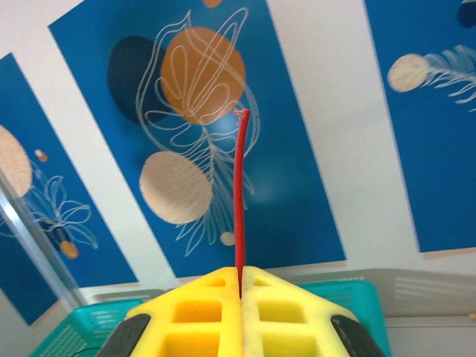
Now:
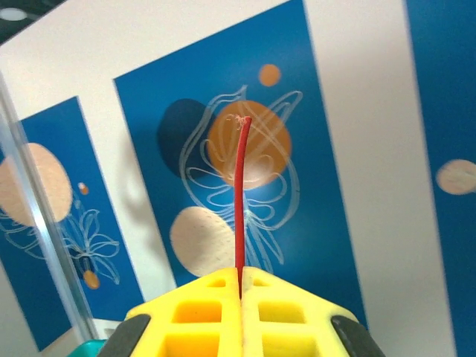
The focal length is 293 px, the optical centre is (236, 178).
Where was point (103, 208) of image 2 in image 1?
[66, 172]
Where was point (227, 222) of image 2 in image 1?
[193, 161]
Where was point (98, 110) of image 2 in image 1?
[39, 65]
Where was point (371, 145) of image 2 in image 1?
[322, 54]
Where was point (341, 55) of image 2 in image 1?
out of view
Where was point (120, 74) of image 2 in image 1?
[54, 19]
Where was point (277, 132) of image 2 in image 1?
[228, 57]
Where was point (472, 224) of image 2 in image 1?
[423, 118]
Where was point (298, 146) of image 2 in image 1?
[252, 68]
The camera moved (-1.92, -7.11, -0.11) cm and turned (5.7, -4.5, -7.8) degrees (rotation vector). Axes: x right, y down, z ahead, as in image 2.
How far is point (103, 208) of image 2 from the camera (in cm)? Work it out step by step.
In image 1: (66, 172)
Lens distortion: small
With the camera's turn undone = (66, 172) rotated by (-5.7, 4.5, 7.8) degrees = (96, 180)
Shift in y = 180 - 208 = -28 px
Pixels from centre = 180 - 178 = 2 px
Depth = (focal length · move down - pixels from centre · move ahead) / shift = (293 · (-7.11) - 2 · (-0.11)) / (-28) = (-2083.23 - (-0.22)) / (-28) = -2083.01 / (-28) = 74.4 cm
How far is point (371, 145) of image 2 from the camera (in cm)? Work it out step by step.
In image 1: (322, 54)
Lens distortion: small
With the camera's turn undone = (322, 54) rotated by (-5.7, 4.5, 7.8) degrees = (358, 98)
Shift in y = 98 - 145 = -47 px
Pixels from centre = 98 - 178 = -80 px
Depth = (focal length · move down - pixels from centre · move ahead) / shift = (293 · (-7.11) - (-80) · (-0.11)) / (-47) = (-2083.23 - 8.8) / (-47) = -2092.03 / (-47) = 44.5 cm
